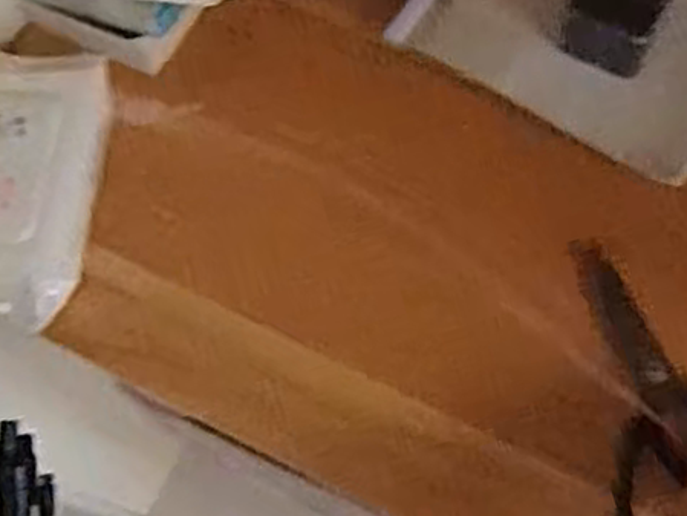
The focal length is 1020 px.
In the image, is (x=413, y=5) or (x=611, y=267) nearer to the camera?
(x=611, y=267)

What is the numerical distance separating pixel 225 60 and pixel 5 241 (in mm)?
188

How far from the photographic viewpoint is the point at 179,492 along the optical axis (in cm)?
138.0

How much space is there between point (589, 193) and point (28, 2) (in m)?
0.39

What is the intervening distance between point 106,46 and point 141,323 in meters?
0.20

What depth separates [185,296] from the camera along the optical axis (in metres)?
0.65

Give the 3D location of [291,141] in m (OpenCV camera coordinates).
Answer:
(-0.034, -0.078, 0.694)

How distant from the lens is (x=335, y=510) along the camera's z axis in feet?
4.53

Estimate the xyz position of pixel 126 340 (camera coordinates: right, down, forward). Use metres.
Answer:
(-0.125, 0.048, 0.634)

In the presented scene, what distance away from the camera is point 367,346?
2.084 ft

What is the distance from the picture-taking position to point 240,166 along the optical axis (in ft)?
2.27

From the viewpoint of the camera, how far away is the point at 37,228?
2.072ft

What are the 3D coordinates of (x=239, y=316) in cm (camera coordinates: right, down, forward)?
(-6.1, 3.5, 63.9)

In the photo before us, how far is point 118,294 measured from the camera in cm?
65.1

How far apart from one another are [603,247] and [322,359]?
0.615 ft

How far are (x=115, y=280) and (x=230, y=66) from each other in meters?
0.16

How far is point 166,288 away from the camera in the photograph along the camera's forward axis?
0.66 meters

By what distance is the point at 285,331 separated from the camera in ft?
2.11

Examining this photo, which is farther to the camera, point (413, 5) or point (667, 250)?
point (413, 5)

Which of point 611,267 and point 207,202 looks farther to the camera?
point 207,202

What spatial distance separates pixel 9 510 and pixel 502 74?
1.289 ft
